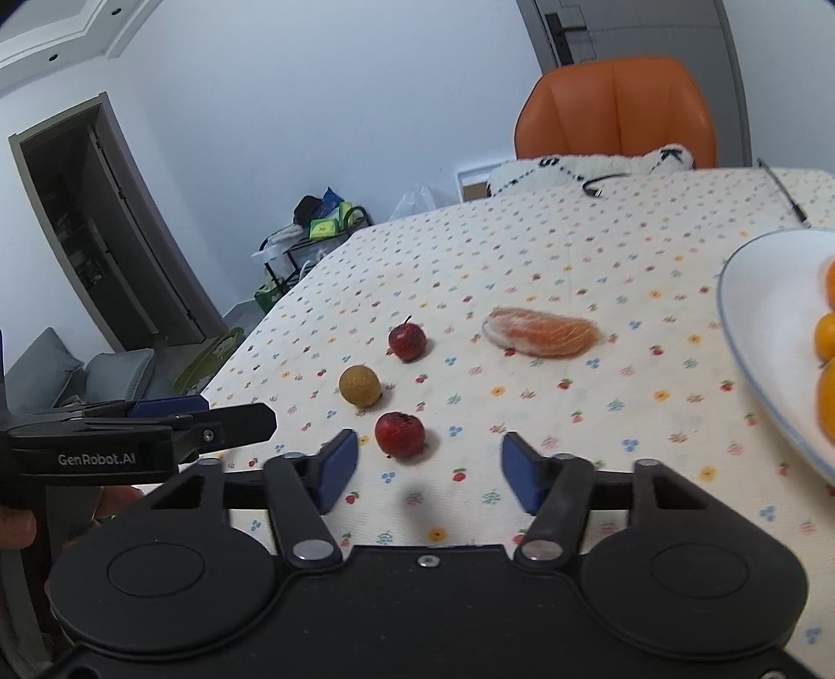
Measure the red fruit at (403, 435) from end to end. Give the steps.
True span ≈ 2.5 cm
Opposite edges: (374, 435), (425, 435)
Span in pixels = 425 − 374 = 51 px
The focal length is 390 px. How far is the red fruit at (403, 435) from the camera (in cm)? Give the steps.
Depth = focal length × true span ÷ span in pixels = 390 × 2.5 ÷ 51 = 19.1 cm
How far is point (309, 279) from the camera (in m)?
0.465
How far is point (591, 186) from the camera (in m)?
0.417
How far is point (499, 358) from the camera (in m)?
0.231
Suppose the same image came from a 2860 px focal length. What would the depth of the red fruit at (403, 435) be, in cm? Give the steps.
Depth = focal length × true span ÷ span in pixels = 2860 × 2.5 ÷ 51 = 140.2 cm
